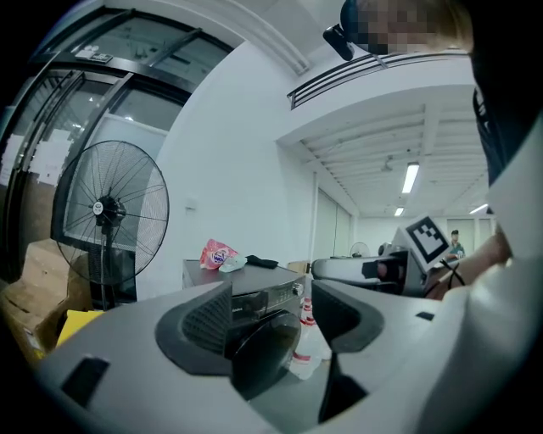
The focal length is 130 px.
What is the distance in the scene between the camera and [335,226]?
11.728ft

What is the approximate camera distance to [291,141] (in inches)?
66.84

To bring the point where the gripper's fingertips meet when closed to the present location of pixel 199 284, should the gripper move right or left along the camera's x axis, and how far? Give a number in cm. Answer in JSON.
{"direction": "left", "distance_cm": 28.7}

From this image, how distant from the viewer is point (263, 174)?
153.1cm

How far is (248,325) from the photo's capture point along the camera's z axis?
38.8 centimetres

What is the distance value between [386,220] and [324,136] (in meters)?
4.32

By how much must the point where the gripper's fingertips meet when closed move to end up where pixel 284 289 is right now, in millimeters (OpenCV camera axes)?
(47, 297, 458)

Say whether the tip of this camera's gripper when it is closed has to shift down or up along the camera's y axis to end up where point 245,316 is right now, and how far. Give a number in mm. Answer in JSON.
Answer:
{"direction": "down", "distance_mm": 308}

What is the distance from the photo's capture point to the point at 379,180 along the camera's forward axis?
8.036ft

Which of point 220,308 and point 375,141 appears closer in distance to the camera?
point 220,308

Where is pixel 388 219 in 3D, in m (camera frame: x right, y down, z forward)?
(4.345, 0.073, 3.882)

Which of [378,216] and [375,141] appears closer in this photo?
[375,141]

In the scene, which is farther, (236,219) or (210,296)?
(236,219)

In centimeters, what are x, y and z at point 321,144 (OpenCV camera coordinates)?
(82.4, -125.6, 195.5)

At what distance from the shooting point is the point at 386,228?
3879 millimetres

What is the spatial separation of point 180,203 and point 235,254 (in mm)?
665

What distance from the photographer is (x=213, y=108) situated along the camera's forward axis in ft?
3.44

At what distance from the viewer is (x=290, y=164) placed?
6.322 ft

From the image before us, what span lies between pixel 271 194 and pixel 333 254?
296.0 centimetres

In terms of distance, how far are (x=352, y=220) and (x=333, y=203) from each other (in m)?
1.71

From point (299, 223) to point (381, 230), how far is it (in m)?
4.14

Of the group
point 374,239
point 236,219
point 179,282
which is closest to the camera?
point 179,282

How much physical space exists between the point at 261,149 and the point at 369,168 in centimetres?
222.1

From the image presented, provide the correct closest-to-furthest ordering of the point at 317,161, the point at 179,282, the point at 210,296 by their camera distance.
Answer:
the point at 210,296 < the point at 179,282 < the point at 317,161

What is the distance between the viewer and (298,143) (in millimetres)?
1944

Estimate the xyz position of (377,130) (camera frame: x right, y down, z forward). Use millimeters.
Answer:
(1496, -1248, 1327)

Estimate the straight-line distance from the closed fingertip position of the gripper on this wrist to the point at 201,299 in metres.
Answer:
0.07
